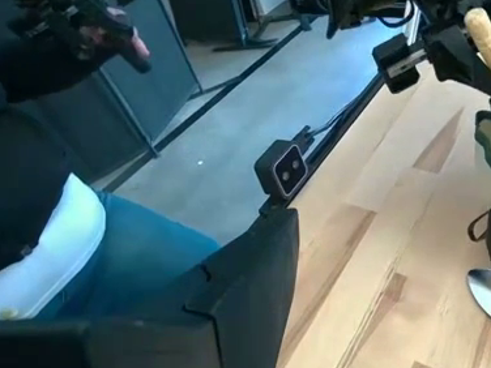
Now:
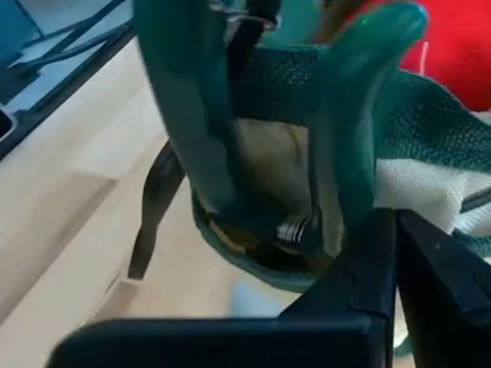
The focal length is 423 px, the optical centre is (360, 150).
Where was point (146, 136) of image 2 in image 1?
[387, 183]
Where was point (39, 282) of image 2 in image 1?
[347, 267]
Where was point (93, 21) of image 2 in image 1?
[239, 79]
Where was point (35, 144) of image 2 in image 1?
[316, 184]
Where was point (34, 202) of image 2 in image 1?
[328, 220]
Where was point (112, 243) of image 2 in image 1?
[384, 248]
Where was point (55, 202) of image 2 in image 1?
[341, 221]
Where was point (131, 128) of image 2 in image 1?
[375, 177]
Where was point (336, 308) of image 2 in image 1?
on the gripper
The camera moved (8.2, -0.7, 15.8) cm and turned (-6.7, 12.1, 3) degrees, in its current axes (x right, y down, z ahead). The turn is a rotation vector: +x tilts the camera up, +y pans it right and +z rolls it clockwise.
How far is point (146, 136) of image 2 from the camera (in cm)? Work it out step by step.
Same point in image 1: (387, 183)
Lens distortion: small
Corrected for the turn = (387, 183) rotated by (6.7, -12.1, -3) degrees = (298, 134)
Shift in x = 298 − 146 = 152 px
Pixels from centre = 298 − 360 = -62 px
Depth = (focal length × move right − pixels from centre × move ahead) / shift = (423 × 8.2 − (-62) × 15.8) / 152 = (3468.6 − (-979.6)) / 152 = 4448.2 / 152 = 29.3 cm
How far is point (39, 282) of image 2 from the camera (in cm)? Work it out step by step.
Same point in image 1: (347, 267)
Lens distortion: too large to triangulate
Depth ≈ 22.2 cm
